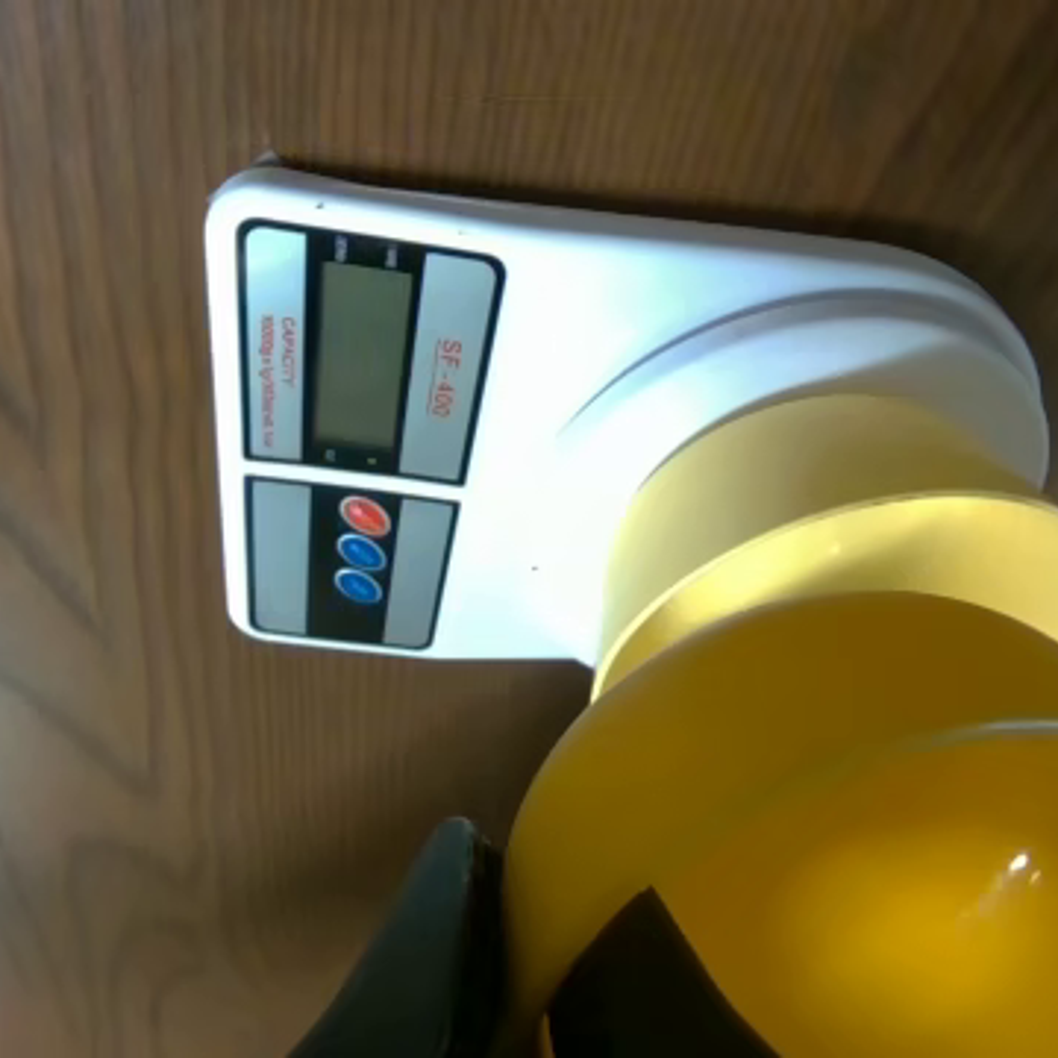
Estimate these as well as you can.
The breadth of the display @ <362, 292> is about 0.02 metres.
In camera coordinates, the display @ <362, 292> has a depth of 0.20 metres.
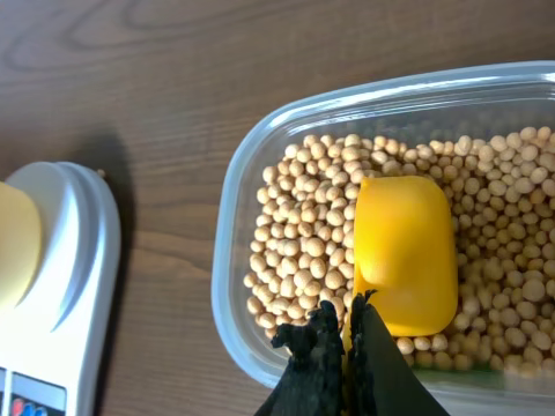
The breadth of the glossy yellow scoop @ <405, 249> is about 0.03 metres.
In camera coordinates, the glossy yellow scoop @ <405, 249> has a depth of 0.13 metres.
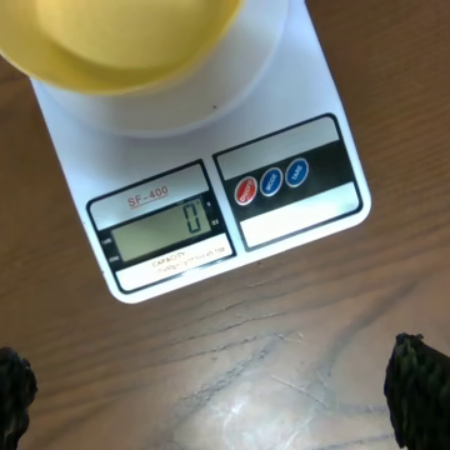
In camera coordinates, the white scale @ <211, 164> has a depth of 0.22 metres.
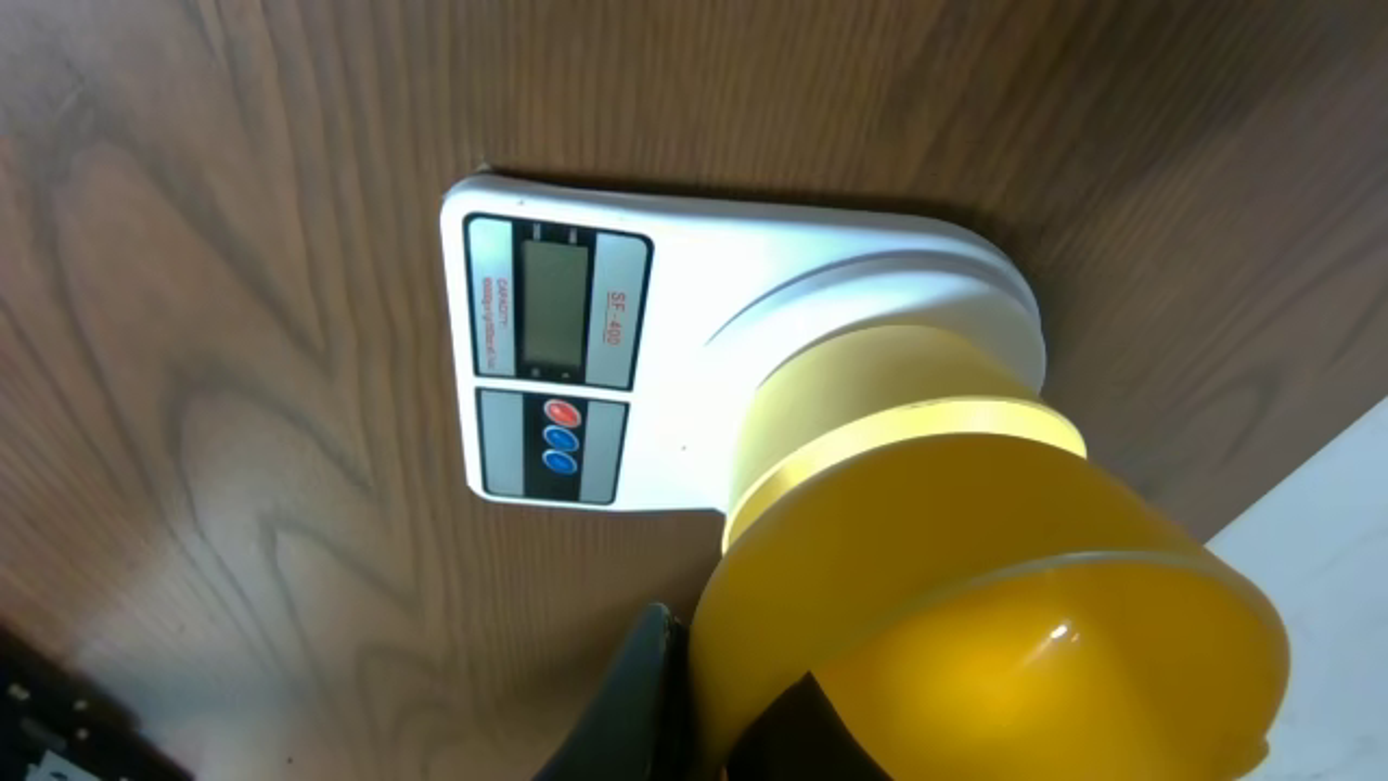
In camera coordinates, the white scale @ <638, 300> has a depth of 0.22 metres.
